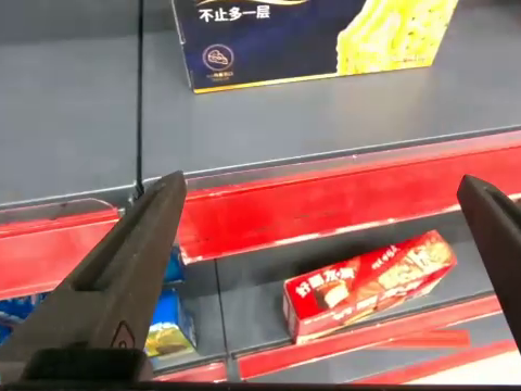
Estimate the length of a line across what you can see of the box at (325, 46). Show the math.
Physical span ≈ 16.4 cm
Edge pixels: (182, 46), (437, 46)
Span in the image = 437 - 182 = 255 px
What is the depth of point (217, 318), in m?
0.557
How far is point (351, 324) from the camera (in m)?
0.559
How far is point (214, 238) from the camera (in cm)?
19.6
